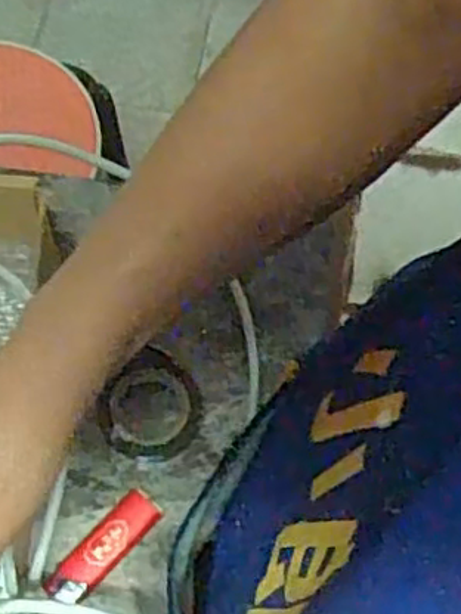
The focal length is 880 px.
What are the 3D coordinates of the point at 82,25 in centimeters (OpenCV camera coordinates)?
(-25.7, -48.3, 152.3)

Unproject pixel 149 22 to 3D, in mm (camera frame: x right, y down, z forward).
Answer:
(-144, -495, 1561)

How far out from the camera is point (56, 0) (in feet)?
5.09

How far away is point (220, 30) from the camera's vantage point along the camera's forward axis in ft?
5.08

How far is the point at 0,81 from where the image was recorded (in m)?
1.01

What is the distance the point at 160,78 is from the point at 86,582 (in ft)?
4.00

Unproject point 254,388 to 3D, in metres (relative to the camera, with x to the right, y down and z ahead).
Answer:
(0.015, 0.053, 0.569)

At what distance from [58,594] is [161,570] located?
0.06 metres

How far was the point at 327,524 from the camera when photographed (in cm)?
29.5

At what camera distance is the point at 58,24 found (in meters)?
1.53

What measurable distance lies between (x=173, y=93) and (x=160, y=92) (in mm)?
28

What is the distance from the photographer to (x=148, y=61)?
1575 millimetres

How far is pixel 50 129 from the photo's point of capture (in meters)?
1.06

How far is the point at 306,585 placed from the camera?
28.9 cm

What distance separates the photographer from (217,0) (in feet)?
5.12
